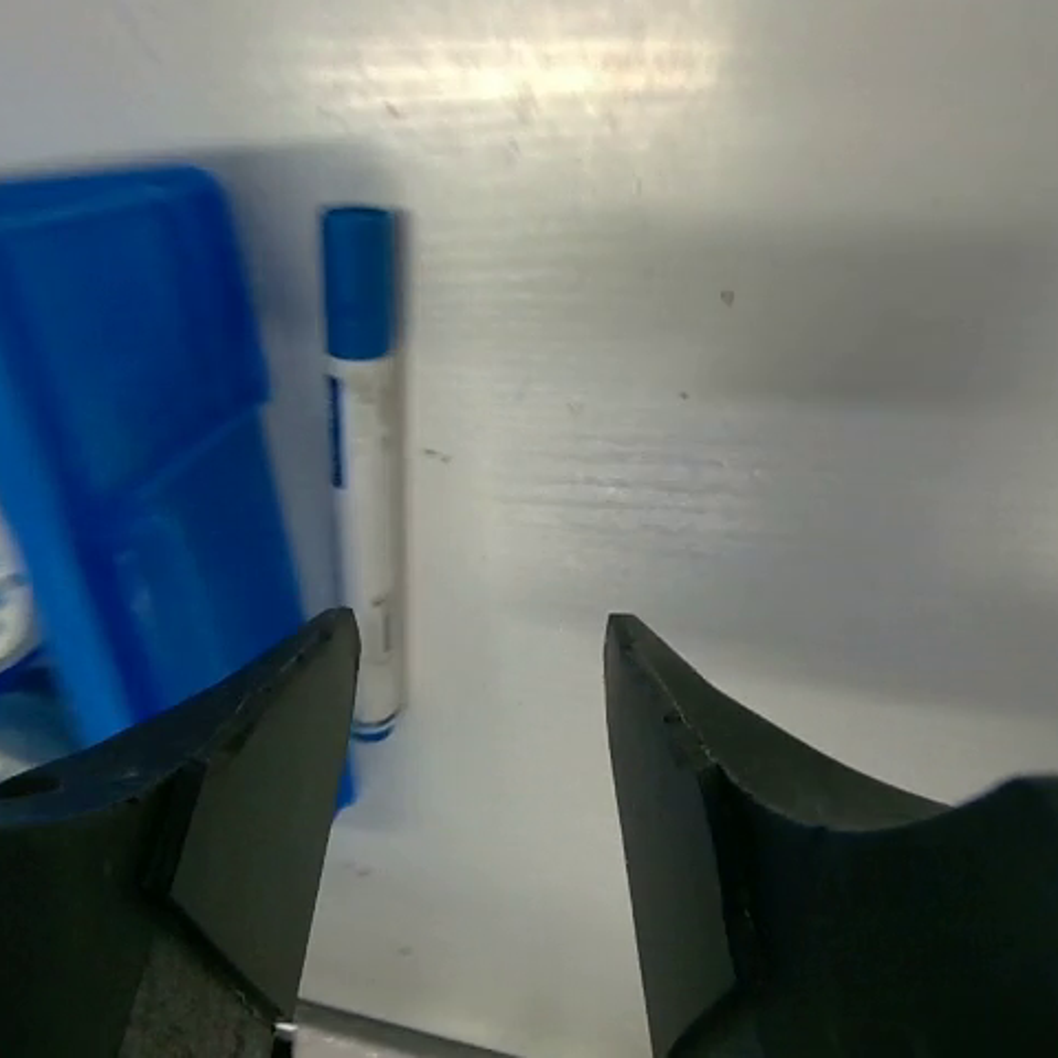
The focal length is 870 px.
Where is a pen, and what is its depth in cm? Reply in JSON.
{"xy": [364, 474], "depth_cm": 20.4}
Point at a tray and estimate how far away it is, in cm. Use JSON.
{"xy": [73, 375], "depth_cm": 14.9}
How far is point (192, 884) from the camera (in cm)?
7.6
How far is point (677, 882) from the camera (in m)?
0.09
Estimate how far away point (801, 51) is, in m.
0.15
